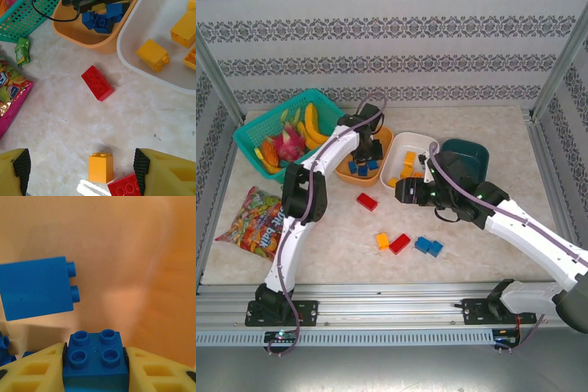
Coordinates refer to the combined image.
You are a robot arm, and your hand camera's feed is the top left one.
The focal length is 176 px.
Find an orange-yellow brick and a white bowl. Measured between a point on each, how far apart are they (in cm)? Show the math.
Orange-yellow brick: at (100, 167), depth ≈ 27.8 cm
White bowl: at (135, 31), depth ≈ 29.1 cm
Offset across the image ≈ 22.9 cm
Depth offset = 29.1 − 27.8 = 1.3 cm
Distance = √(offset across the image² + depth offset²) = √(22.9² + 1.3²) = 22.9 cm
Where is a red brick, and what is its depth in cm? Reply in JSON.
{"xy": [97, 83], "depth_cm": 33.0}
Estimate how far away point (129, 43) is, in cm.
29.0
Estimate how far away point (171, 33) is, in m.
0.274
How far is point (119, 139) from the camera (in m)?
0.304
